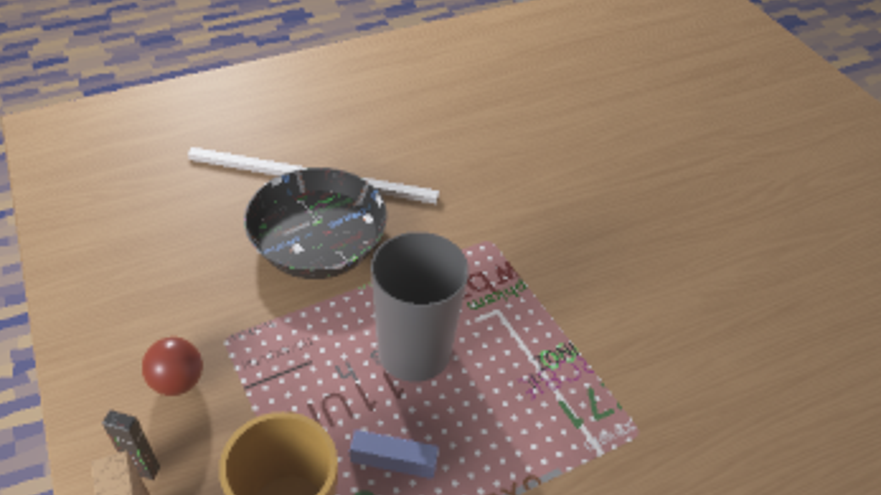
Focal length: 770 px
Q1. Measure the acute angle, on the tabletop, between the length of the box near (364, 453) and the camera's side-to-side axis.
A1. 10°

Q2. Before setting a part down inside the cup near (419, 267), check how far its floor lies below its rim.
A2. 0.10 m

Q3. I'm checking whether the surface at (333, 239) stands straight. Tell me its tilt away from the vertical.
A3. 90°

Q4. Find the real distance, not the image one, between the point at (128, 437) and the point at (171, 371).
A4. 0.07 m

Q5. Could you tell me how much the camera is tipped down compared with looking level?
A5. 48°

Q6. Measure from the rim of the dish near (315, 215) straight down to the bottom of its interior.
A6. 0.02 m

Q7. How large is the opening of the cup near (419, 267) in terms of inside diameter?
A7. 0.07 m

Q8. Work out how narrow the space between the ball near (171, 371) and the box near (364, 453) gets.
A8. 0.13 m

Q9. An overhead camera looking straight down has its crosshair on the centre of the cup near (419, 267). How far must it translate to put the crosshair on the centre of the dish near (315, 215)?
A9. 0.16 m

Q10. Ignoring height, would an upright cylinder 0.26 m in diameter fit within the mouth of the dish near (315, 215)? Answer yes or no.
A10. no

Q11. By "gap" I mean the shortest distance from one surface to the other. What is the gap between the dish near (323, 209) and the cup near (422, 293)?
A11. 0.06 m

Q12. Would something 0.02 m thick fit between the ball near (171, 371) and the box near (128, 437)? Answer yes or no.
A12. yes

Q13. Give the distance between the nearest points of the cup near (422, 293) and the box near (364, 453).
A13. 0.06 m

